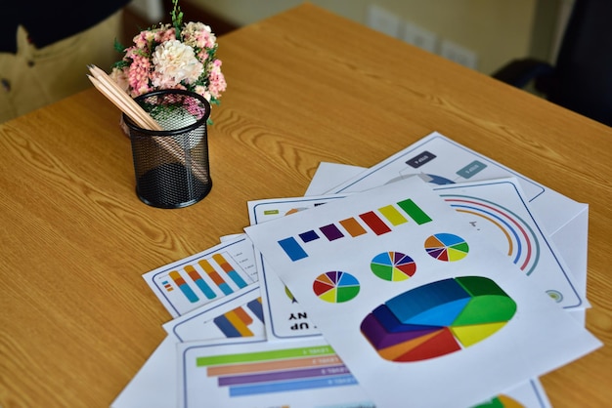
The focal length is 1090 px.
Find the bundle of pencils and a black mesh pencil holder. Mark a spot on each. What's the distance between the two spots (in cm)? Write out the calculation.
Bundle of pencils: at (143, 119), depth ~ 100.2 cm
Black mesh pencil holder: at (171, 149), depth ~ 100.8 cm
Difference across the image ~ 3.7 cm
Depth difference = 100.8 - 100.2 = 0.6 cm
Total distance = sqrt(difference across the image**2 + depth difference**2) = sqrt(3.7**2 + 0.6**2) = 3.7 cm
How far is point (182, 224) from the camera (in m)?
1.03
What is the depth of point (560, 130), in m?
1.16
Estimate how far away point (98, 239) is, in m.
1.01
